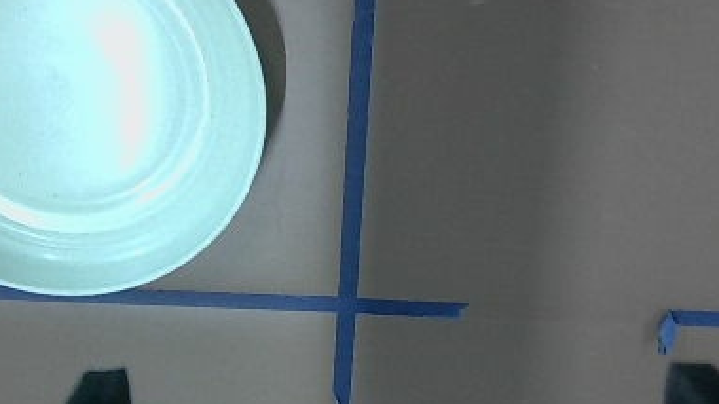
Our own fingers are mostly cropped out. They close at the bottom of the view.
left/right + up/down from the gripper's centerline to the plate @ (40, 67)
(in m) Just the number. Positive means left and up.
=> +0.150, +0.034
Compute the distance along the gripper's forward axis from the finger tips to the plate @ (40, 67). (in m) Just the number.
=> 0.254
